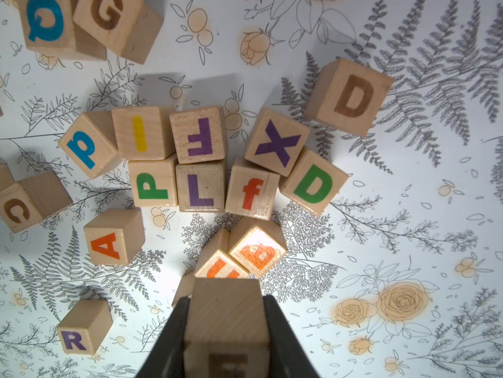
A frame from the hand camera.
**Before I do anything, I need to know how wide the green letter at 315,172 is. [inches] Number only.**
0.7

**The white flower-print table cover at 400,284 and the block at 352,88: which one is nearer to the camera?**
block

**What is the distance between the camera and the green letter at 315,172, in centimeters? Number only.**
12.9

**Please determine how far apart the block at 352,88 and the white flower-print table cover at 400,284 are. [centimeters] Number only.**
16.0

